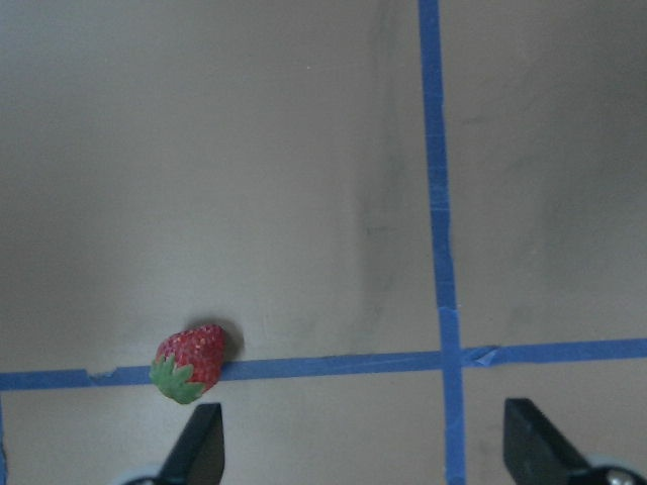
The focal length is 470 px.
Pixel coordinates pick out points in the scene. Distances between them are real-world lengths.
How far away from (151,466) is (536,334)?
212 mm

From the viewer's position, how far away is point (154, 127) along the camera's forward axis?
9.37 inches

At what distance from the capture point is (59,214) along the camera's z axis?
0.796 ft

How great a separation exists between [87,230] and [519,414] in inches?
8.50

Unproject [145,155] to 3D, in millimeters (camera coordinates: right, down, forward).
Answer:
(-92, -46, 239)

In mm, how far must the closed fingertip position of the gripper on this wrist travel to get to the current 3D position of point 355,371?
81

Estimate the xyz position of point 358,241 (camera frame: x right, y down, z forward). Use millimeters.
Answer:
(17, -1, 237)

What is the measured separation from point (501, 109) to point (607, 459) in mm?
186

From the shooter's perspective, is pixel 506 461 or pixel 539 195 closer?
pixel 506 461

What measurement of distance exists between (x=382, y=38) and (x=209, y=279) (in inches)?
5.85

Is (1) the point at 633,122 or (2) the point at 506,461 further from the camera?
(1) the point at 633,122

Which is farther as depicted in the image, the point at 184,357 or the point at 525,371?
the point at 525,371

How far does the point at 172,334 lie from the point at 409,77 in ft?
0.58

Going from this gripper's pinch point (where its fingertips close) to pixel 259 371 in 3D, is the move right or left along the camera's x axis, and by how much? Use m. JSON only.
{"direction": "left", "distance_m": 0.046}

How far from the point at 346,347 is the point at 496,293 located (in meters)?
0.08

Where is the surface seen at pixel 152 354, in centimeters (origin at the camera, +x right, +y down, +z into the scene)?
(-9.0, 5.7, 24.5)

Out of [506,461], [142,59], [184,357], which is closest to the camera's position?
[506,461]

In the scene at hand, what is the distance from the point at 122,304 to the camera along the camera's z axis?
244 millimetres

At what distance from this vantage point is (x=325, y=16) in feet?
0.76

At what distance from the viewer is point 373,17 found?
0.23 metres

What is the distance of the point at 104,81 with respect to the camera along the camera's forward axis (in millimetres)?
238

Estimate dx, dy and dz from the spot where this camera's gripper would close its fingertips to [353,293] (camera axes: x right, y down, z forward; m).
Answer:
(0.002, -0.033, 0.079)

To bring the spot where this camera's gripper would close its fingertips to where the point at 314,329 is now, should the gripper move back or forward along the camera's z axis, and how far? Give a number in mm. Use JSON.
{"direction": "forward", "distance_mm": 81}

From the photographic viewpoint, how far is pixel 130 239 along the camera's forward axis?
0.24 metres

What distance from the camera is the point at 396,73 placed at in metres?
0.23

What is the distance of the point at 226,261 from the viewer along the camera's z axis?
0.790 ft

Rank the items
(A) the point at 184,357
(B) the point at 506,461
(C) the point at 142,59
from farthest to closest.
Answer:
1. (C) the point at 142,59
2. (A) the point at 184,357
3. (B) the point at 506,461
